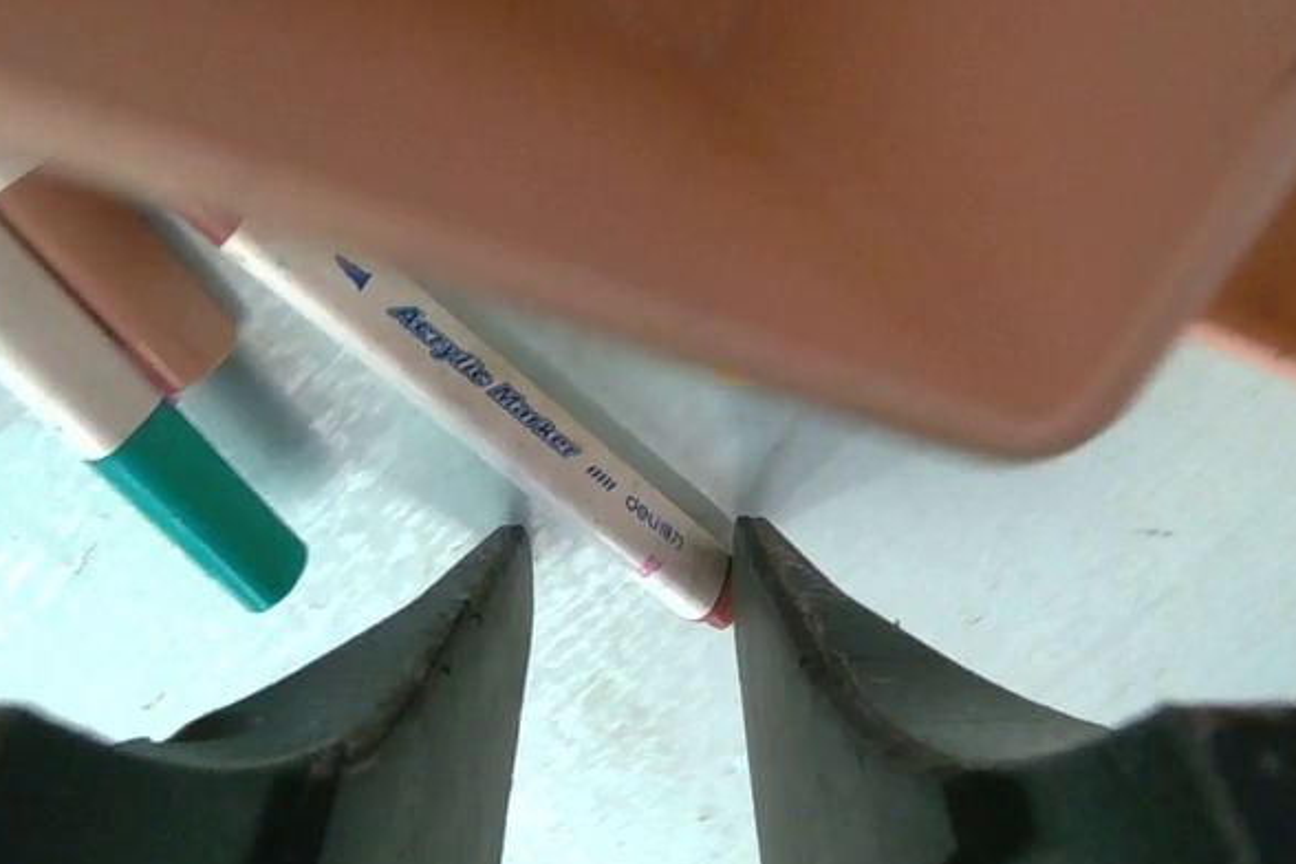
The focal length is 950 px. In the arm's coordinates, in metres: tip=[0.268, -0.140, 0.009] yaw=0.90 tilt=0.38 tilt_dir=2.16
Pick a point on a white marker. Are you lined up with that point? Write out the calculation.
White marker: pixel (362, 300)
Where the gripper would land: (620, 537)
Offset right in the picture: about -0.034 m
Offset up in the picture: about 0.043 m
Picture right, in the arm's axes = (cos(yaw), sin(yaw)) = (cos(0.90), sin(0.90)) = (0.622, 0.783)
Picture up, in the arm's axes = (-sin(yaw), cos(yaw)) = (-0.783, 0.622)
Move = offset right * picture right + offset up * picture up = -0.034 * (0.622, 0.783) + 0.043 * (-0.783, 0.622) = (-0.055, 0.000) m
New position = tip + move = (0.268, -0.140) + (-0.055, 0.000) = (0.213, -0.140) m
Length of the move = sqrt((-0.055)^2 + 0.000^2) = 0.055 m
Lined up (within 0.02 m)? 0.055 >= 0.02, so no
